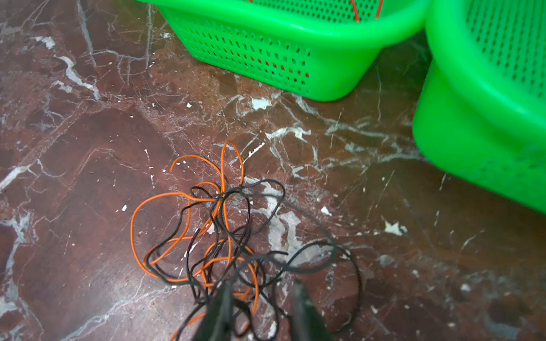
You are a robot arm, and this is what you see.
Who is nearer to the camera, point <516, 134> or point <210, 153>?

Point <516, 134>

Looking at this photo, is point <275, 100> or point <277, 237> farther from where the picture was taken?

Point <275, 100>

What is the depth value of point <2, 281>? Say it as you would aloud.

Seventeen centimetres

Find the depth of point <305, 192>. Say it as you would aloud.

Nineteen centimetres

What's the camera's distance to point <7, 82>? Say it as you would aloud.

Twenty-seven centimetres

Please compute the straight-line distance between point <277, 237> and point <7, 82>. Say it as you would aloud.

Forty centimetres

